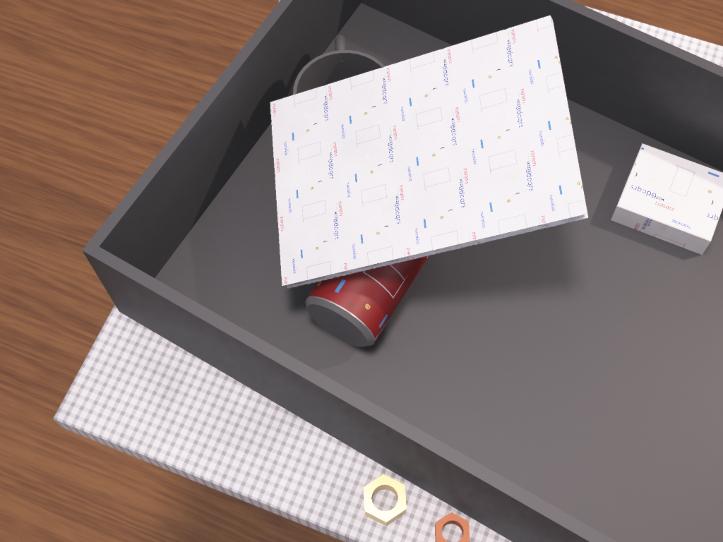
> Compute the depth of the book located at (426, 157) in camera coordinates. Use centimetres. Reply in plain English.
From where the picture was taken, the book located at (426, 157) is about 78.4 centimeters away.
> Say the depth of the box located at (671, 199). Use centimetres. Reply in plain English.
In this image, the depth of the box located at (671, 199) is roughly 87.5 centimeters.
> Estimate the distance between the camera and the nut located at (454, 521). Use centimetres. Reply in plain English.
The nut located at (454, 521) is at a depth of 78.1 centimeters.
